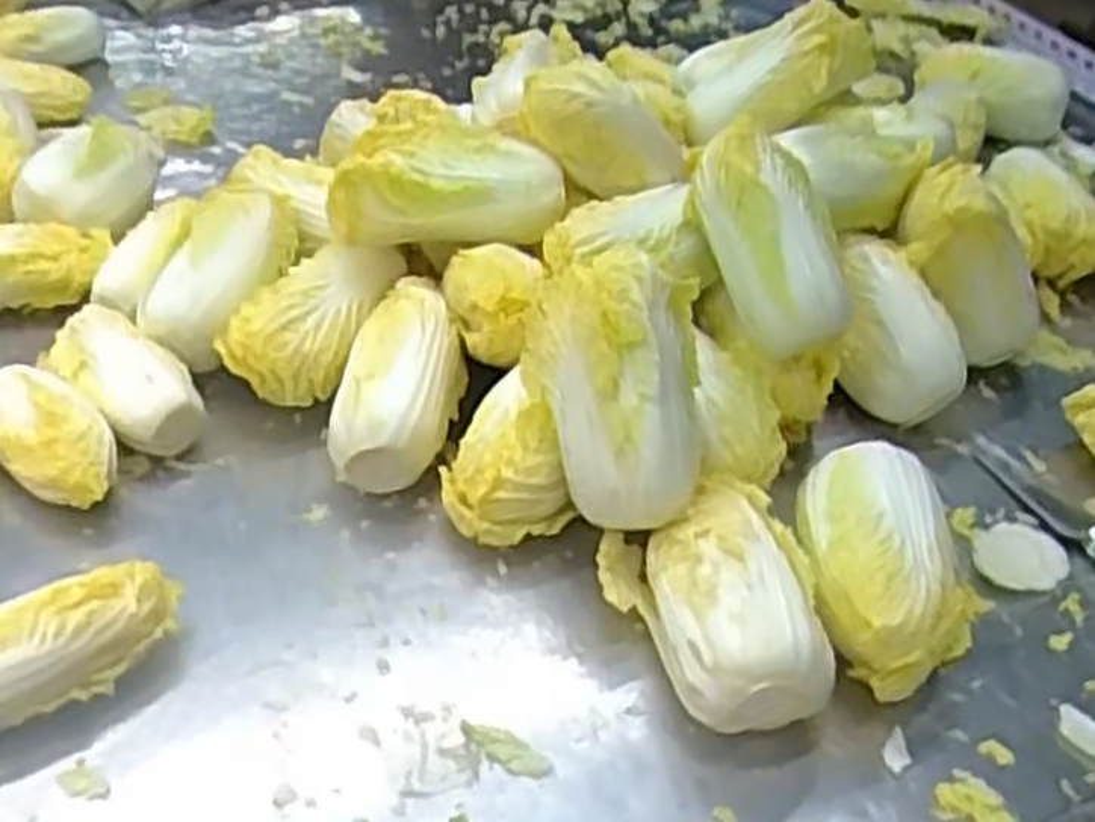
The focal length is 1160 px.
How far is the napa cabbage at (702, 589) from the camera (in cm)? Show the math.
Endpoints: (704, 483), (818, 712)
Actual span ≈ 12.9 cm
Span in pixels = √((818 − 704)² + (712 − 483)²) = 256 px
Depth = focal length × actual span / span in pixels = 1160 × 12.9 / 256 = 58.5 cm
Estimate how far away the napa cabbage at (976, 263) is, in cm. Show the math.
Endpoints: (921, 173), (1023, 352)
Actual span ≈ 13.5 cm
Span in pixels = √((1023 − 921)² + (352 − 173)²) = 206 px
Depth = focal length × actual span / span in pixels = 1160 × 13.5 / 206 = 76.0 cm
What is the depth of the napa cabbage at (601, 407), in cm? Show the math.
Endpoints: (604, 251), (631, 530)
Actual span ≈ 14.9 cm
Span in pixels = √((631 − 604)² + (530 − 251)²) = 280 px
Depth = focal length × actual span / span in pixels = 1160 × 14.9 / 280 = 61.7 cm
